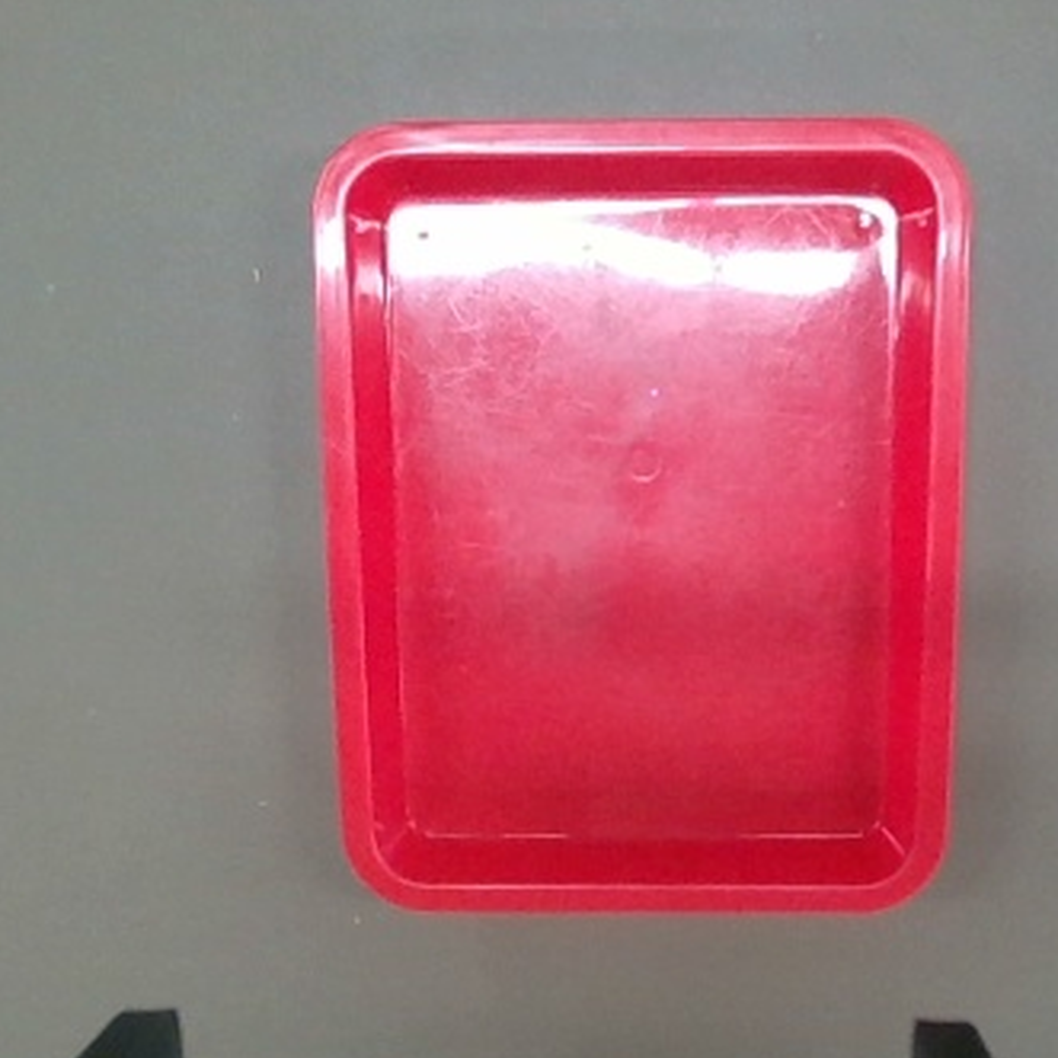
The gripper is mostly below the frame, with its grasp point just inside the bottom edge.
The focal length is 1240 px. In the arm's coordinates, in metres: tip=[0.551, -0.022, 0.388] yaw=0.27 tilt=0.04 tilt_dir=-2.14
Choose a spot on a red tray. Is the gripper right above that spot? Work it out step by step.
Red tray: at (644, 365)
Where the gripper would land: (633, 607)
Offset right in the image ≈ 0.005 m
Offset up in the image ≈ 0.105 m
Image right, in the arm's axes = (cos(yaw), sin(yaw)) = (cos(0.27), sin(0.27)) = (0.964, 0.267)
Image up, in the arm's axes = (-sin(yaw), cos(yaw)) = (-0.267, 0.964)
Move = offset right × image right + offset up × image up = 0.005 × (0.964, 0.267) + 0.105 × (-0.267, 0.964) = (-0.023, 0.103) m
New position = tip + move = (0.551, -0.022) + (-0.023, 0.103) = (0.528, 0.081) m
Distance to move = √((-0.023)² + 0.103²) = 0.106 m
Lined up (within 0.02 m)? 0.106 ≥ 0.02, so no
